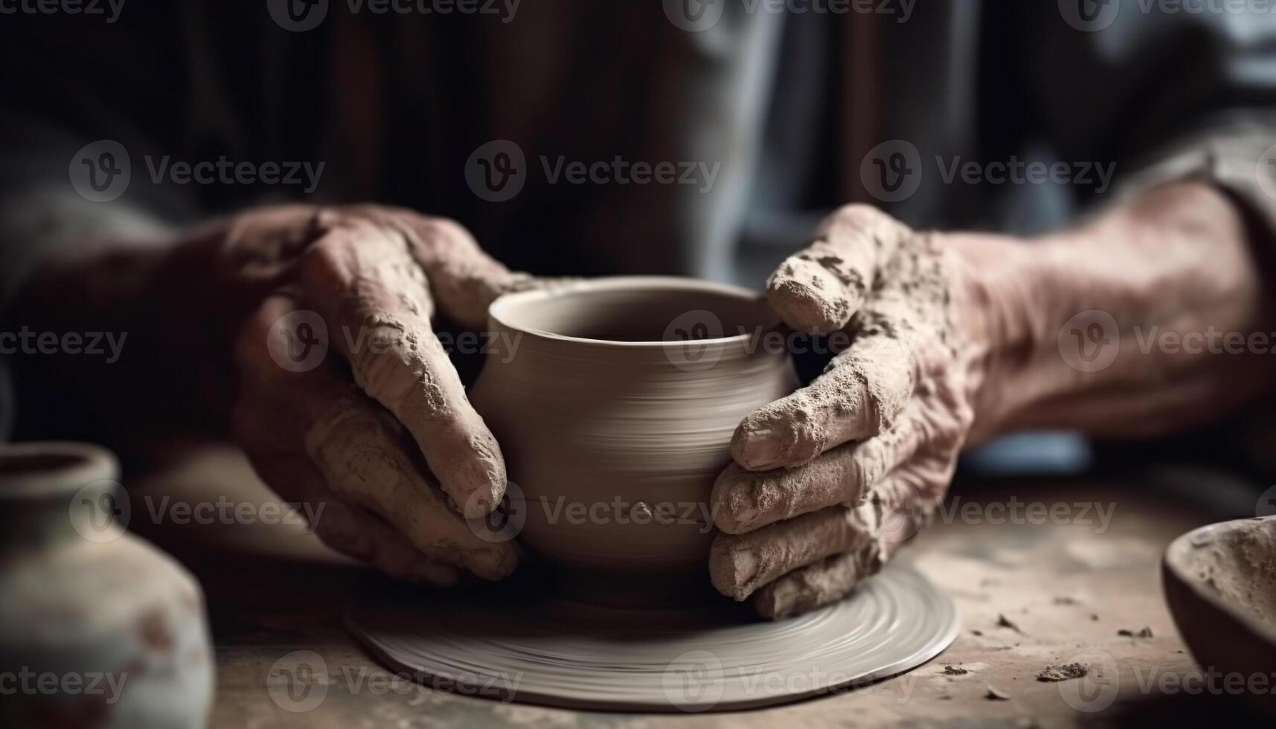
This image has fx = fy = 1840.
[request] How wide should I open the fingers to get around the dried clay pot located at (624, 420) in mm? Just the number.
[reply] 104
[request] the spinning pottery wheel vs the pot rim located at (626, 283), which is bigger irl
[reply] spinning pottery wheel
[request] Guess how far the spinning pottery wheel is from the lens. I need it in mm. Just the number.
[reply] 587
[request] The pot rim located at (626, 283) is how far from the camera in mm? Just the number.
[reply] 671
